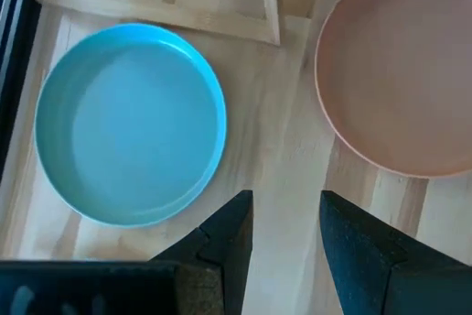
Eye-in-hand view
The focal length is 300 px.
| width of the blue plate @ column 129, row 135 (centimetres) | 18.5 |
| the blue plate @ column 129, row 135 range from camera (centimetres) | 28.8 |
